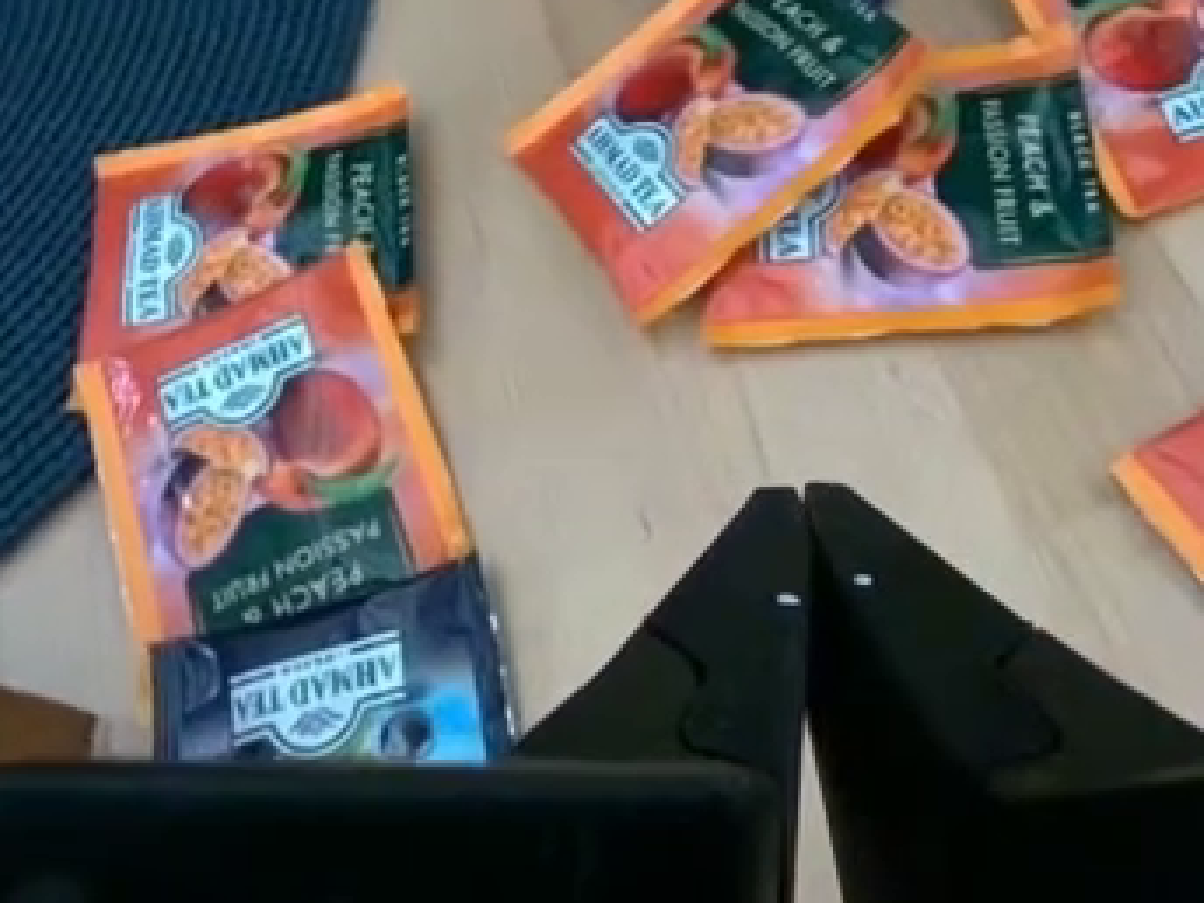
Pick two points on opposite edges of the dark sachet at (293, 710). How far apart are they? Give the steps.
Physical size ~ 6.2 cm
Edge pixels: (160, 748), (497, 653)
Apparent size = sqrt((497 - 160)**2 + (748 - 653)**2) = 350 px
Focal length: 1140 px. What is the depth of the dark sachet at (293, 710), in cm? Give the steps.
Distance = focal length * physical size / apparent size = 1140 * 6.2 / 350 = 20.2 cm
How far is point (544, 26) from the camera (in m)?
0.267
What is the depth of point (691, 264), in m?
0.217
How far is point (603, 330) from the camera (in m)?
0.225
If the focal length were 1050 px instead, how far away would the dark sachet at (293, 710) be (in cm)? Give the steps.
Distance = focal length * physical size / apparent size = 1050 * 6.2 / 350 = 18.6 cm
